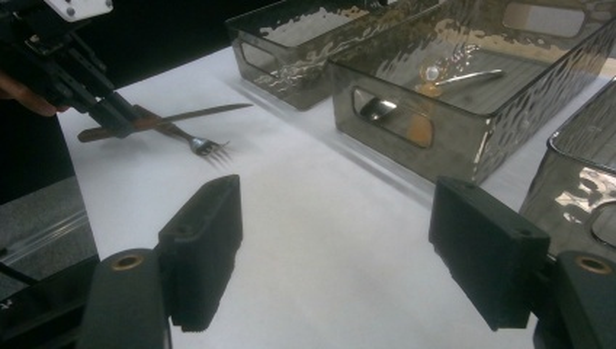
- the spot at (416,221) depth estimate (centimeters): 24
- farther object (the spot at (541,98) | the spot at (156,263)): spot at (541,98)
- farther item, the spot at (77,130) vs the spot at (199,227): spot at (77,130)
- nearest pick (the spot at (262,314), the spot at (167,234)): spot at (167,234)
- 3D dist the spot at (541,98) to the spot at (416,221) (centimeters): 14
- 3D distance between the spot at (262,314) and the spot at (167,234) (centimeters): 15
